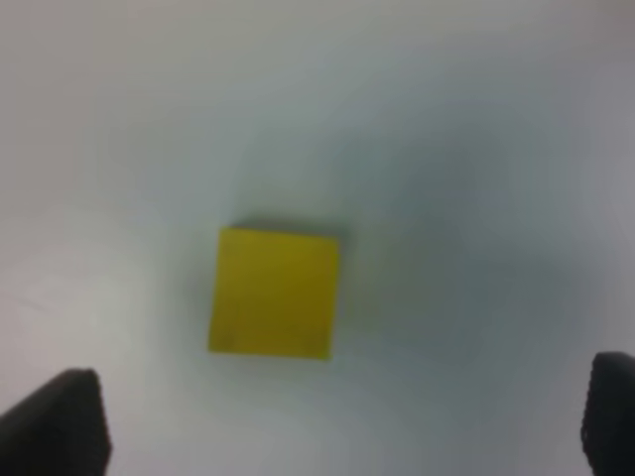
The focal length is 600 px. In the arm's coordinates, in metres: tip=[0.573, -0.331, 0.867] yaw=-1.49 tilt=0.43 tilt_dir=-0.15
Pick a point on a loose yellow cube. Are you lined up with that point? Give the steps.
Loose yellow cube: pixel (275, 292)
Going straight down, the gripper lands at: (307, 345)
Gap right in the image ~ -0.011 m
Gap up in the image ~ 0.017 m
Image right, in the arm's axes = (cos(yaw), sin(yaw)) = (cos(-1.49), sin(-1.49)) = (0.081, -0.997)
Image up, in the arm's axes = (-sin(yaw), cos(yaw)) = (0.997, 0.081)
Move = gap right * image right + gap up * image up = -0.011 * (0.081, -0.997) + 0.017 * (0.997, 0.081) = (0.016, 0.012) m
Goal = tip + move = (0.573, -0.331) + (0.016, 0.012) = (0.589, -0.319) m
Length of the move = sqrt(0.016**2 + 0.012**2) = 0.02000 m
Lined up (within 0.02 m)? 0.02000 >= 0.02, so no
